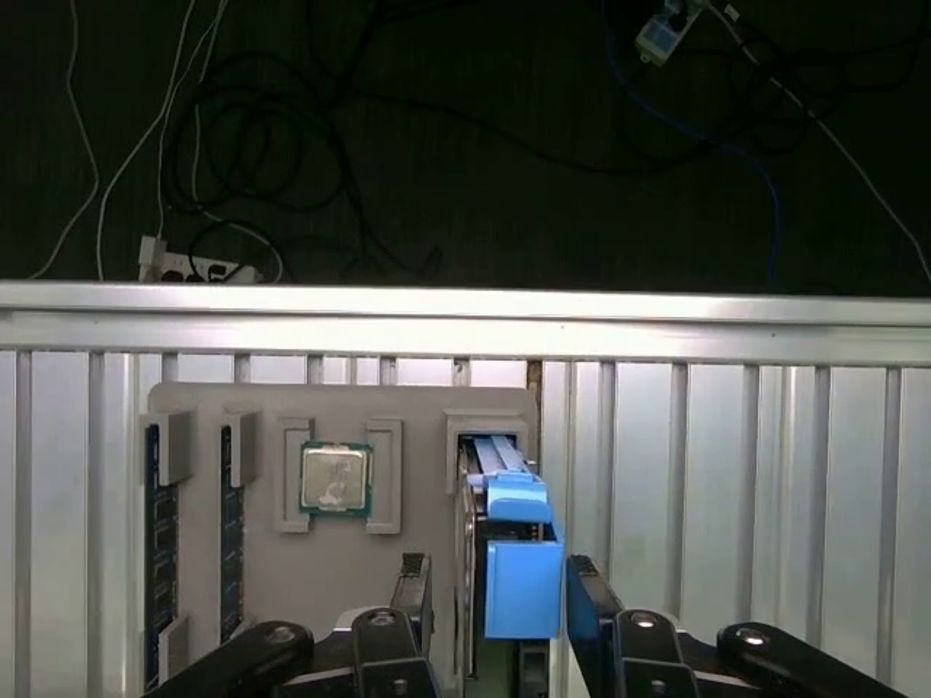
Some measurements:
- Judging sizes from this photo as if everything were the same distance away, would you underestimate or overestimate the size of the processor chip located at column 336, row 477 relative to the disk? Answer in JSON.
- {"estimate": "underestimate"}
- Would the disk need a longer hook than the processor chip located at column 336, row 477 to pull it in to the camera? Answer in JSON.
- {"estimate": "no"}
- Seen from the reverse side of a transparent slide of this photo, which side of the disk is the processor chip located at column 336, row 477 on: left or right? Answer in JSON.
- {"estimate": "right"}
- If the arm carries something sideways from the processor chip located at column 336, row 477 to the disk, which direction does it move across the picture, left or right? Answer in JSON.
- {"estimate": "right"}
